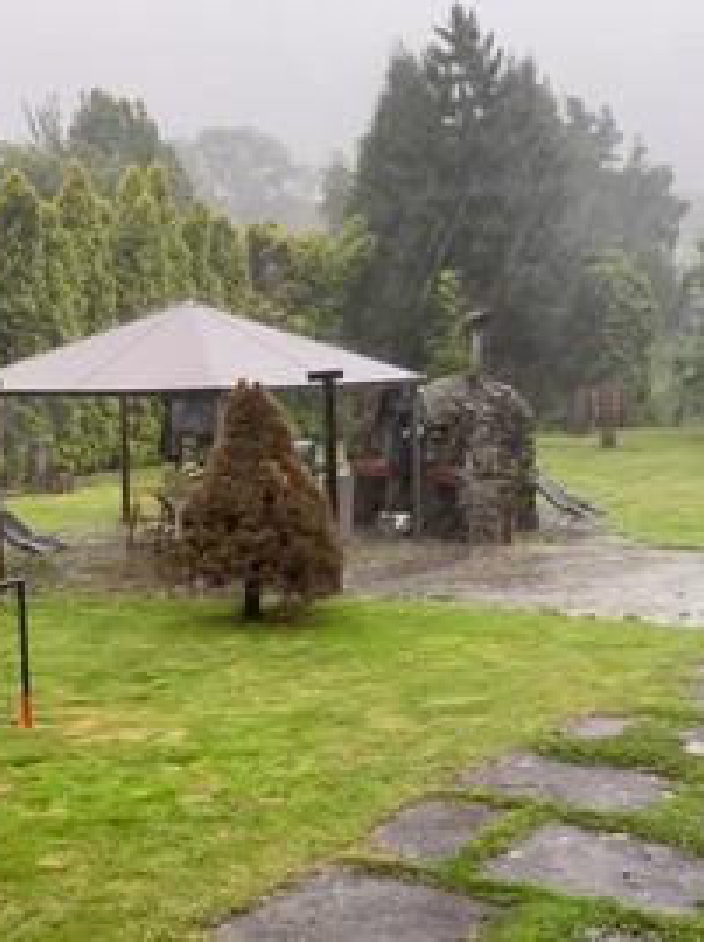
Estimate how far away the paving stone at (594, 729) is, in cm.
643.4
